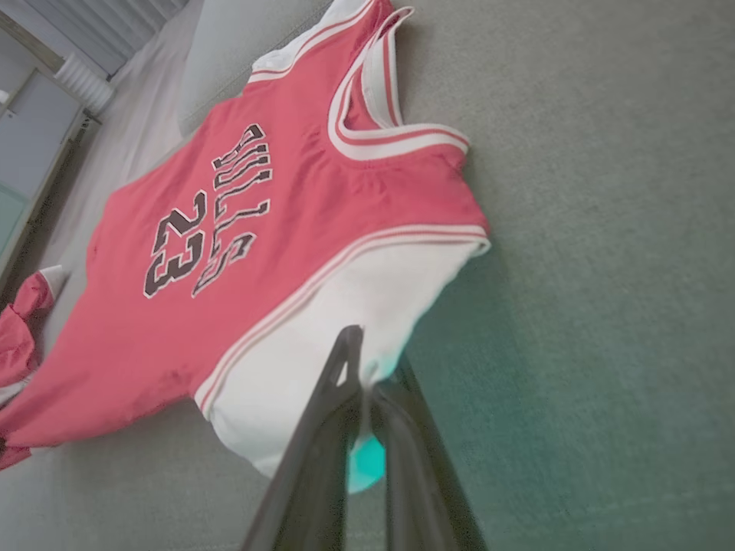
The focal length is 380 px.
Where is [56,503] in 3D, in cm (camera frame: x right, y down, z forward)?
(-27.5, 20.0, 30.3)

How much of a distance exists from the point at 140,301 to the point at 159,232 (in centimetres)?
7.5

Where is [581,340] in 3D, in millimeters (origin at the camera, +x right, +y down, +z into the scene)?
(86, 26, 150)

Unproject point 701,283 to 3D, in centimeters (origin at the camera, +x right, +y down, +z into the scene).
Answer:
(12.3, 0.3, 13.7)

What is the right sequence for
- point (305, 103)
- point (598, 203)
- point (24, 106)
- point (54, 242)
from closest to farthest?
point (598, 203)
point (305, 103)
point (54, 242)
point (24, 106)

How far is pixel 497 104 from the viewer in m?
0.213

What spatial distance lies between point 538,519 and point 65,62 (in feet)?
12.794

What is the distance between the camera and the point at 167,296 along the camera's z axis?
30.1 centimetres

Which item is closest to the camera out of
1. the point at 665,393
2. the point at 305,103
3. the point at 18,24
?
the point at 665,393

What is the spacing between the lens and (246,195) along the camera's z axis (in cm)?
28.3

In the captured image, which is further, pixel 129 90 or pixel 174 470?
pixel 129 90

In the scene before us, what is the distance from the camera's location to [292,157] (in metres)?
0.271

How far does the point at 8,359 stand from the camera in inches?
16.27

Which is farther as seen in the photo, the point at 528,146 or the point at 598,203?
the point at 528,146

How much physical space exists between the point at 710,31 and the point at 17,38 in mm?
3929

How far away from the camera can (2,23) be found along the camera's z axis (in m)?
2.548

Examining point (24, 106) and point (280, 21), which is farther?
point (24, 106)

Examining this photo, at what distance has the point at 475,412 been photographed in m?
0.160

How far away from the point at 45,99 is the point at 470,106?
3334 millimetres

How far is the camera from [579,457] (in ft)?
0.452

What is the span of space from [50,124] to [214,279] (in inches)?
121.86

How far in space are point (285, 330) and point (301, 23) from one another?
563 millimetres

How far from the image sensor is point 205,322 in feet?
0.814
